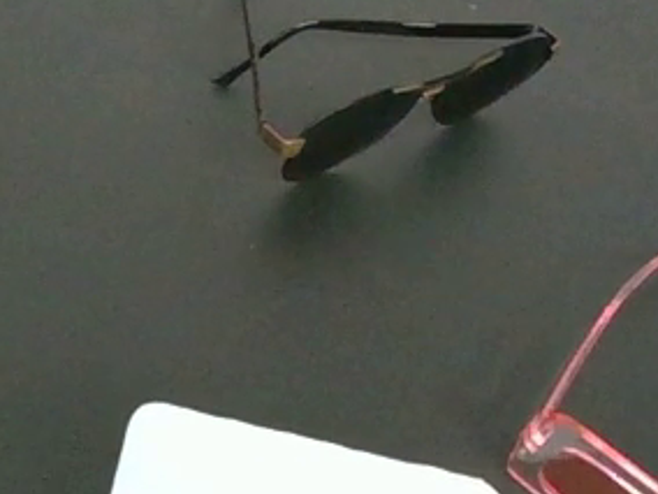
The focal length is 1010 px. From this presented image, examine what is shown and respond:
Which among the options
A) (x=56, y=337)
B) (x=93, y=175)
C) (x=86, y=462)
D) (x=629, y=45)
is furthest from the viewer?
(x=629, y=45)

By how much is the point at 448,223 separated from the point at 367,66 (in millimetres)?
92

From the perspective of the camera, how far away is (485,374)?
39.0cm

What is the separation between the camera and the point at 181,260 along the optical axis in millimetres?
388

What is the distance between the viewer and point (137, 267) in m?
0.380

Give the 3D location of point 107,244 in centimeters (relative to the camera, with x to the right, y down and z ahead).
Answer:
(-8.5, -0.1, 38.3)

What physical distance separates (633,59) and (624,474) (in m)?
0.267

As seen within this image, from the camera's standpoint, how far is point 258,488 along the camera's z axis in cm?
33.6

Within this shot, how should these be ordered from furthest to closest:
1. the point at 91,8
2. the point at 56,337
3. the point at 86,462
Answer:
1. the point at 91,8
2. the point at 56,337
3. the point at 86,462

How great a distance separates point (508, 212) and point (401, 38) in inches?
4.21

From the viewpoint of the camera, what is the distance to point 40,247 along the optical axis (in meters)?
0.375

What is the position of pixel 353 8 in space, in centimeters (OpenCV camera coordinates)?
(1.0, -11.3, 50.5)

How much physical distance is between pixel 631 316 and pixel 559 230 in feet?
0.155

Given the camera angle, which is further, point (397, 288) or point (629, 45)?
point (629, 45)

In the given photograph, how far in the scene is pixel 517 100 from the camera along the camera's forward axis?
1.614 feet

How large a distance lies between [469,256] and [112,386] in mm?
160

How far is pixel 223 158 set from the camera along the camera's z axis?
16.70 inches

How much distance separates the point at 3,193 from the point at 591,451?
234 millimetres

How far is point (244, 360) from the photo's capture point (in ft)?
1.204

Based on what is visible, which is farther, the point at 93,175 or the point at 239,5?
the point at 239,5

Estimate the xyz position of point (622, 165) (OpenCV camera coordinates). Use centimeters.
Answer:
(13.0, -3.5, 48.1)

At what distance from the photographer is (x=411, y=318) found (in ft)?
1.307

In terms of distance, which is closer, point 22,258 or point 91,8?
point 22,258
